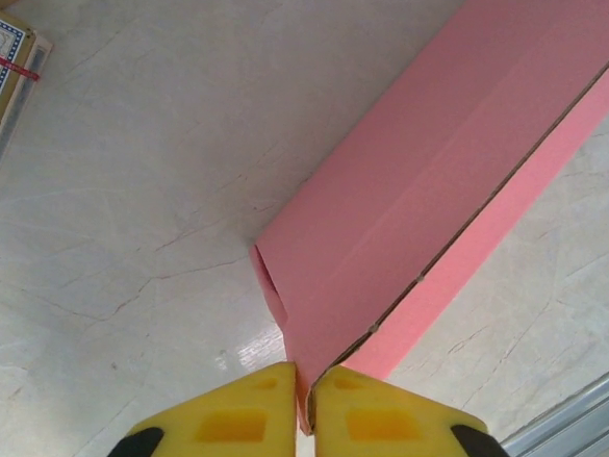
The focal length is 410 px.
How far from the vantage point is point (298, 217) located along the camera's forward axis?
202 millimetres

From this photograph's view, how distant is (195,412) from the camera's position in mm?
68

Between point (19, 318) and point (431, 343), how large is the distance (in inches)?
9.58

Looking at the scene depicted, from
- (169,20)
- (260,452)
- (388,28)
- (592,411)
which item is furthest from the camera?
(592,411)

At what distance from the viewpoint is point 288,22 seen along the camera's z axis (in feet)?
0.702

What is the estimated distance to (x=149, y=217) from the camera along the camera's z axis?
0.712 ft

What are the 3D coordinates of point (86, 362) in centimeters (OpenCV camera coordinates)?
(-12.1, 7.5, 22.4)

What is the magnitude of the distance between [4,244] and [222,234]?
10.9 centimetres

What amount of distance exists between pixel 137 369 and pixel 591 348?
1.042 feet

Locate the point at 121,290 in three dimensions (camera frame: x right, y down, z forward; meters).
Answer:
(-0.100, 0.034, 0.221)

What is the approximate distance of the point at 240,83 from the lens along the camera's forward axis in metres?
0.215

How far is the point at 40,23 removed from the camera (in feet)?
0.623

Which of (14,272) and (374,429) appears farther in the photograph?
(14,272)

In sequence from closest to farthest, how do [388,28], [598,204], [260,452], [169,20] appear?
1. [260,452]
2. [169,20]
3. [388,28]
4. [598,204]

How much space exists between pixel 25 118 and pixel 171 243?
0.092 metres

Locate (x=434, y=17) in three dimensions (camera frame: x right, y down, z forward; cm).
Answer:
(7.4, -12.0, 23.0)

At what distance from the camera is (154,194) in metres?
0.216

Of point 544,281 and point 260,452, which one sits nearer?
point 260,452

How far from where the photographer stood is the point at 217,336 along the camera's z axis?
9.35 inches

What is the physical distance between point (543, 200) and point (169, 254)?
0.239 m

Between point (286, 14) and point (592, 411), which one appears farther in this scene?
point (592, 411)

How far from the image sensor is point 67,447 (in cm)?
23.0

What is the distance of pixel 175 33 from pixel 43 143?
3.35 inches
